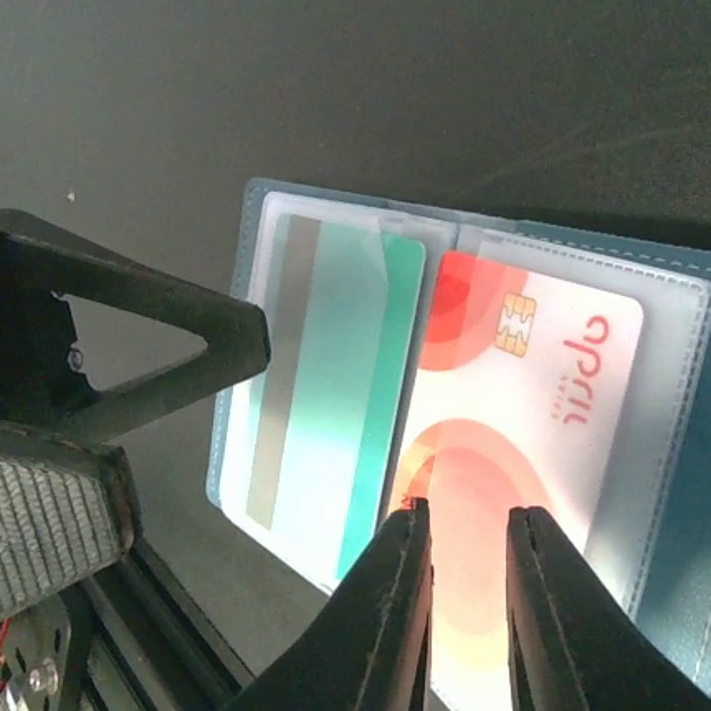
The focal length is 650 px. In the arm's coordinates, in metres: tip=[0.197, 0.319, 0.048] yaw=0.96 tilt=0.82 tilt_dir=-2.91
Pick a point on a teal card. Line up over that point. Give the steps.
Teal card: pixel (341, 296)
Spot straight below the gripper: (563, 506)
Gap right in the picture: about -0.061 m
Gap up in the picture: about 0.042 m
Picture right, in the arm's axes = (cos(yaw), sin(yaw)) = (cos(0.96), sin(0.96)) = (0.574, 0.819)
Picture up, in the arm's axes = (-sin(yaw), cos(yaw)) = (-0.819, 0.574)
Move = gap right * picture right + gap up * picture up = -0.061 * (0.574, 0.819) + 0.042 * (-0.819, 0.574) = (-0.069, -0.026) m
New position = tip + move = (0.197, 0.319) + (-0.069, -0.026) = (0.128, 0.293) m
Distance to move = sqrt((-0.069)^2 + (-0.026)^2) = 0.074 m
Lined up to begin with (within 0.02 m)? 0.074 >= 0.02, so no
